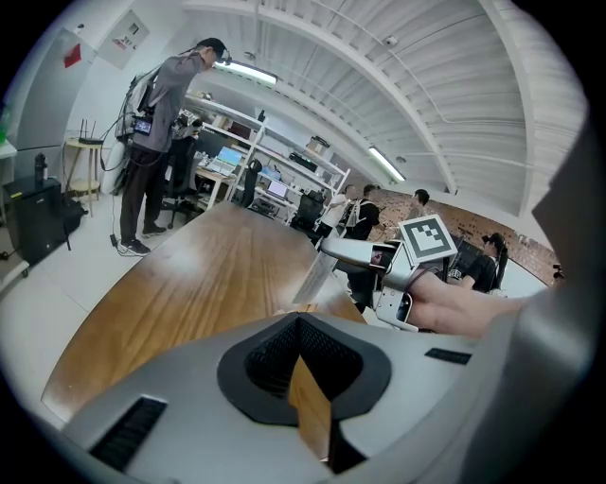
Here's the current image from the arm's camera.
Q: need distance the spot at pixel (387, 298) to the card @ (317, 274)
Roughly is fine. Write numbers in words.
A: Twelve centimetres
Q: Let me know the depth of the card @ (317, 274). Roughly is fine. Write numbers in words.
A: Twenty-four centimetres
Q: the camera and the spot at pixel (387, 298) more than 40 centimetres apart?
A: No
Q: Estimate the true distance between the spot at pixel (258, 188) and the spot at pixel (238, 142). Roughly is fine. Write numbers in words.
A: One hundred two centimetres
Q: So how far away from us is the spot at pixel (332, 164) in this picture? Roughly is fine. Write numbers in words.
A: Two hundred seventy-one centimetres
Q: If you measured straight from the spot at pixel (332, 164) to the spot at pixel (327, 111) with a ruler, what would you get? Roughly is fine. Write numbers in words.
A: One hundred twenty-one centimetres
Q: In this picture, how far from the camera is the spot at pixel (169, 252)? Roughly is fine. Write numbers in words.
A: Twenty-six centimetres
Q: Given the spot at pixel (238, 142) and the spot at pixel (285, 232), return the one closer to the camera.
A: The spot at pixel (285, 232)
